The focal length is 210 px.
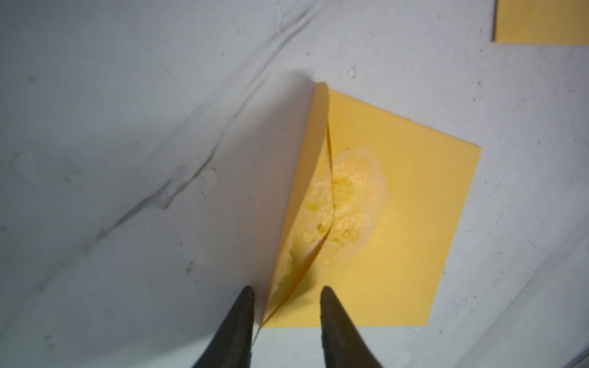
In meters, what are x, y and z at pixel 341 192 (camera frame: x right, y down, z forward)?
(0.025, 0.005, 0.098)

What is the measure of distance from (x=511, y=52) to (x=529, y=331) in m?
0.21

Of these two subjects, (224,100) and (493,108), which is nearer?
(224,100)

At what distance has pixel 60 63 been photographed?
0.215 feet

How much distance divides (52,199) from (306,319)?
0.380 feet

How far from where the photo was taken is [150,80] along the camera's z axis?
0.239 ft

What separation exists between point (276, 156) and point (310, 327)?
0.289 ft

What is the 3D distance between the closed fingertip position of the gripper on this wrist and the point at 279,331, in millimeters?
25

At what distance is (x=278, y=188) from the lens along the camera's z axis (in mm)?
93

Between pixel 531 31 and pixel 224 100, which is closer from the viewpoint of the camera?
pixel 224 100

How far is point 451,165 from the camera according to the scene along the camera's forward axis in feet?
0.38

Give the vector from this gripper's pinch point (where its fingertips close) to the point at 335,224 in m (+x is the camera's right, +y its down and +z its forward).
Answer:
(0.022, -0.031, 0.005)

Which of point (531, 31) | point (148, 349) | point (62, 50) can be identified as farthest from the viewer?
point (531, 31)

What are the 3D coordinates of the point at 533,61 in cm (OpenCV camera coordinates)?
(14.4, -6.6, 12.2)

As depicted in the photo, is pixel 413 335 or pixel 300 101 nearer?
pixel 300 101

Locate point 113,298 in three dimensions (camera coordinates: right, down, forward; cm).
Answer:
(-7.0, 4.4, 8.2)

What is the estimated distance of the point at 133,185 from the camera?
77 mm

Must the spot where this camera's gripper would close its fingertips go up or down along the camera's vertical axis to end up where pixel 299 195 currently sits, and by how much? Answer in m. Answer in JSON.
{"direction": "up", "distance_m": 0.044}

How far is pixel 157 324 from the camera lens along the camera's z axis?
8.8cm

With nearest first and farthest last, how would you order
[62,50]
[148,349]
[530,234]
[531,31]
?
[62,50] → [148,349] → [531,31] → [530,234]

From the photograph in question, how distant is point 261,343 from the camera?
10.4 centimetres

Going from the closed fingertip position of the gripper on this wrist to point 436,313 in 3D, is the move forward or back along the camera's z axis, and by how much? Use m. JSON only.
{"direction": "forward", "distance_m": 0.042}

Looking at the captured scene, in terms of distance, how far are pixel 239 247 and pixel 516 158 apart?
0.18 m

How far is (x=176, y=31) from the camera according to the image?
73 mm

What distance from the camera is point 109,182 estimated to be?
2.95 inches

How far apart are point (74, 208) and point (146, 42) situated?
2.38 inches
